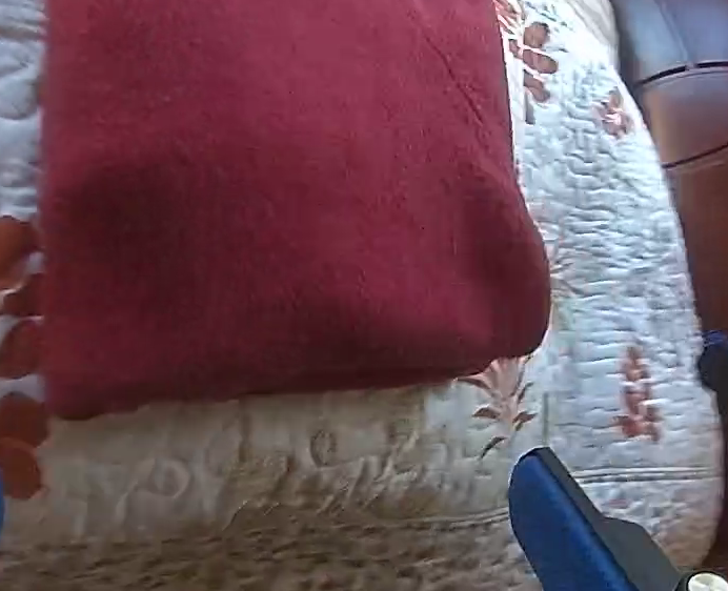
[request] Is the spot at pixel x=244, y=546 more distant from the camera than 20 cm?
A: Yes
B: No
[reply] A
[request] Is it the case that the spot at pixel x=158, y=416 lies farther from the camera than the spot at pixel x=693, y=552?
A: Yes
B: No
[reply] B
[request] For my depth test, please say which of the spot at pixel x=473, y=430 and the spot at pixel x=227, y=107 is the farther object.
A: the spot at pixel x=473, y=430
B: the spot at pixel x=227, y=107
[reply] A
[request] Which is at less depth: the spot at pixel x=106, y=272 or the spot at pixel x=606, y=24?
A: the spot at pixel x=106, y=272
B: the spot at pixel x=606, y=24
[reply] A
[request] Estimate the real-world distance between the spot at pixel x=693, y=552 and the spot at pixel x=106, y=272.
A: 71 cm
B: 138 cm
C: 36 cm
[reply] A
